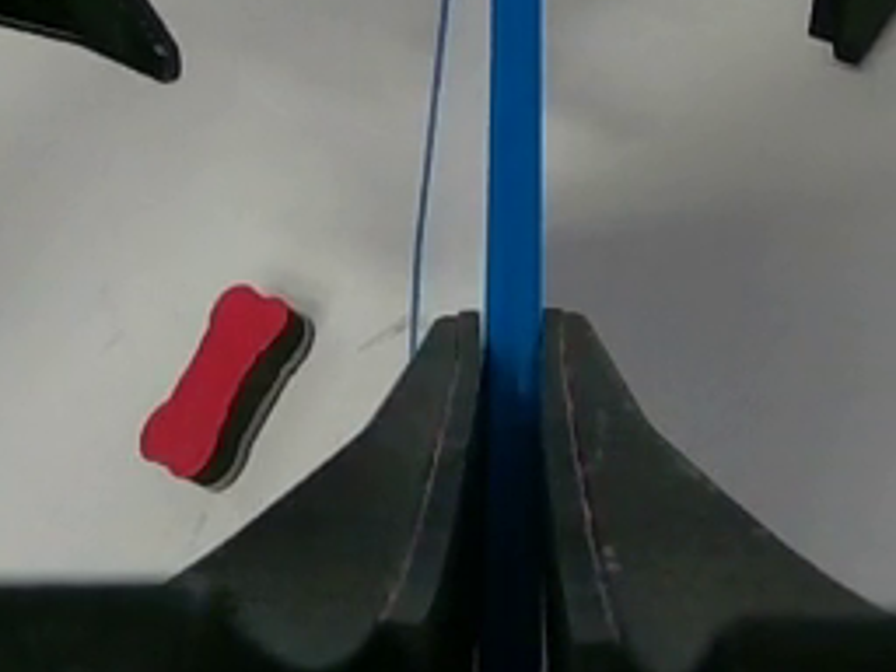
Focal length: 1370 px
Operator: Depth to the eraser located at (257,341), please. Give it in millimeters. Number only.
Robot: 492
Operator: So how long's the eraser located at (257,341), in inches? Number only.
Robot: 2.8
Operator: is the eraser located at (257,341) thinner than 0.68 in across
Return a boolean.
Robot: False
